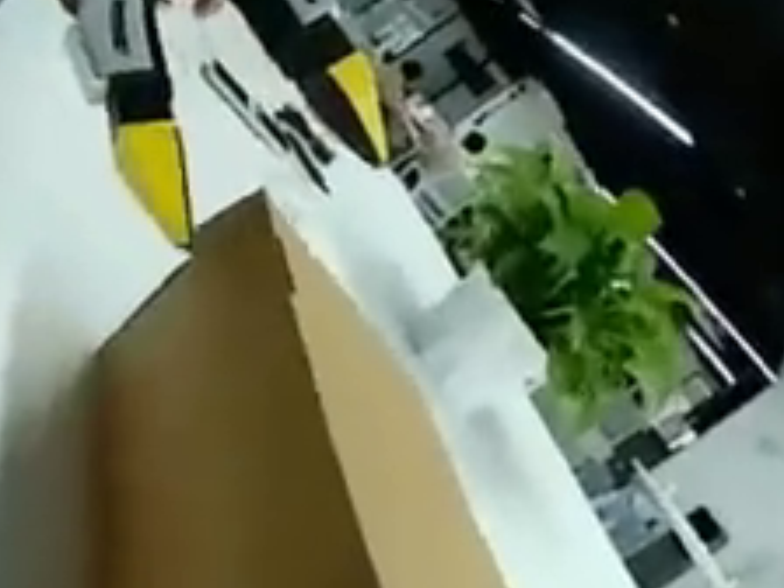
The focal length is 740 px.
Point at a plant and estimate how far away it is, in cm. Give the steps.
Location: (540, 229)
Opposite edges: (501, 154), (667, 388)
Size in the image = √((667 - 501)² + (388 - 154)²) = 287 px
True size ≈ 35.9 cm
Depth = focal length · true size / size in the image = 740 · 35.9 / 287 = 92.6 cm
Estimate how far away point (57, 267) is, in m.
0.320
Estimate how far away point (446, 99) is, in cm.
520.2
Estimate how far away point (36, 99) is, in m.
0.389
